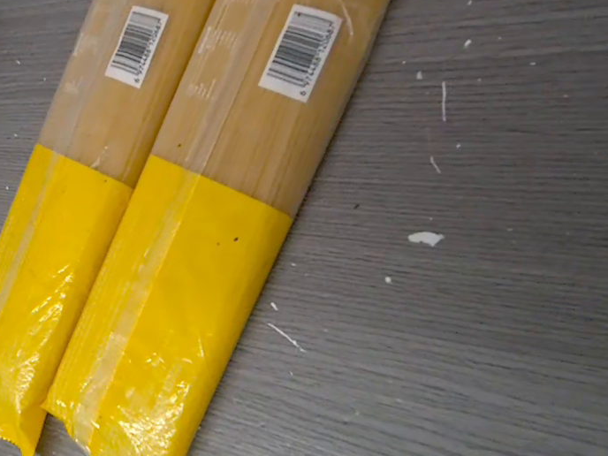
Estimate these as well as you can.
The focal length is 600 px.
Tell me the distance from the viewpoint to the spot at (308, 142).
Answer: 11 inches.
The spot at (496, 184) is how far from the spot at (308, 142)?
Answer: 3 inches.
The spot at (414, 168) from the spot at (53, 330), distance?
Answer: 8 inches.
how far away is the spot at (496, 184) from the camera in this shot
Answer: 11 inches.
Using depth, how far is the spot at (516, 87) from the spot at (27, 278)?
Answer: 10 inches.
